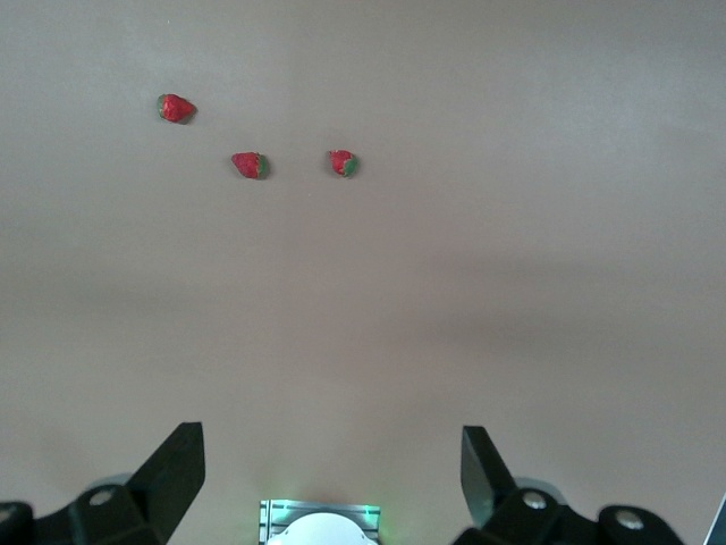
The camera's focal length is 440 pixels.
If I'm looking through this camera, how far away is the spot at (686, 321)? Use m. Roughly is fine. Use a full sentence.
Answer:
The distance between the lens and the spot at (686, 321) is 0.64 metres.
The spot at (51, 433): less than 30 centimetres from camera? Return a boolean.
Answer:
false
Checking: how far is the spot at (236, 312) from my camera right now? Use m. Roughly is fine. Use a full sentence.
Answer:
From where the picture was taken, the spot at (236, 312) is about 0.61 metres away.
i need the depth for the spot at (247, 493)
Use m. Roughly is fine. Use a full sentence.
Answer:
The spot at (247, 493) sits 0.70 metres from the camera.
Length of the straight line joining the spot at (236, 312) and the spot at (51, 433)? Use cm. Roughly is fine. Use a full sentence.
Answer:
Taking depth into account, the spot at (236, 312) and the spot at (51, 433) are 35 centimetres apart.
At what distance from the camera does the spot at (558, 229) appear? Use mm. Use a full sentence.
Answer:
Relative to the camera, the spot at (558, 229) sits at a depth of 594 millimetres.
